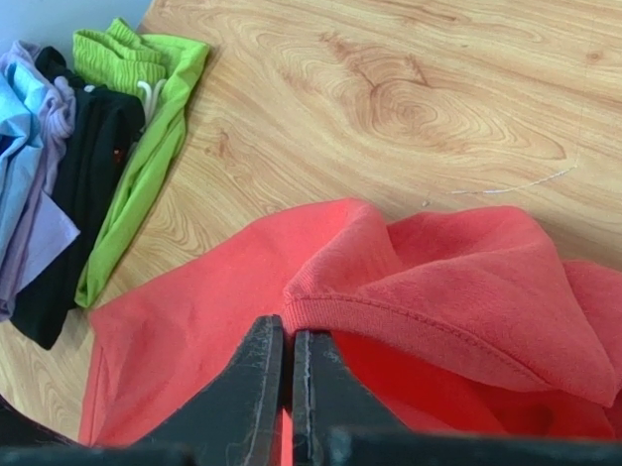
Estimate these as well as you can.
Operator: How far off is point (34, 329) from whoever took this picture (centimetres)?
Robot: 57.9
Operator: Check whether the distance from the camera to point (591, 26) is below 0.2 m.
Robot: No
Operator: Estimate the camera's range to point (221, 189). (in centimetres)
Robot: 51.7
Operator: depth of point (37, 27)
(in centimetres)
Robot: 74.1
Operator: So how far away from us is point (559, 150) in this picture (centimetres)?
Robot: 32.4
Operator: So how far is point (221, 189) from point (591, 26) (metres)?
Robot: 0.291
